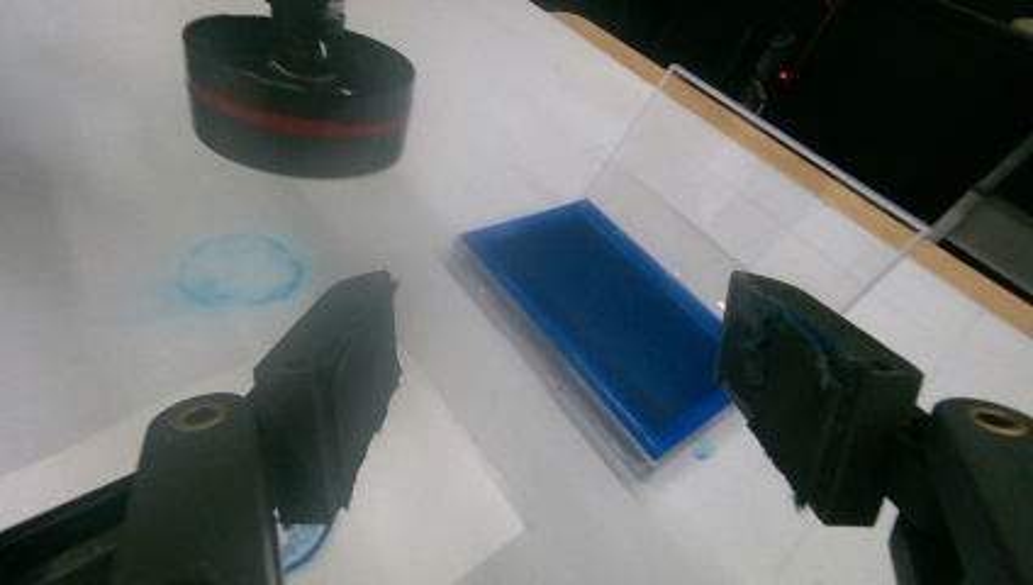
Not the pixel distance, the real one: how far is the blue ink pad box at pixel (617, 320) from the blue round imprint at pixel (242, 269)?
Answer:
About 16.6 centimetres.
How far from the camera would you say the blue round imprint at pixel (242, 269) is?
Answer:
Depth: 22.9 centimetres.
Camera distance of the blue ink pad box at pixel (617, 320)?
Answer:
23.8 centimetres, roughly.
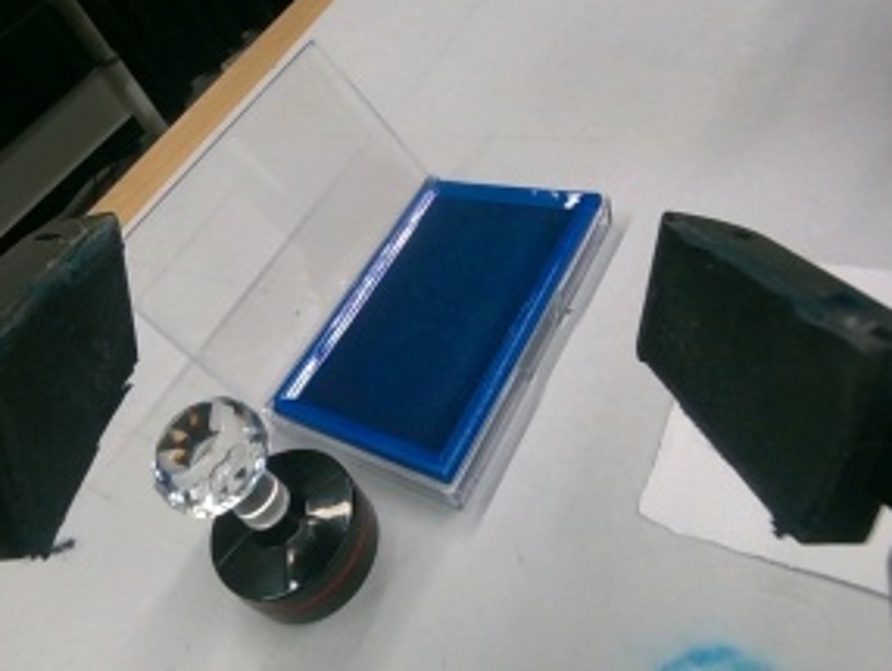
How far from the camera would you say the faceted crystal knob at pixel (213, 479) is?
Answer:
Depth: 18.2 centimetres.
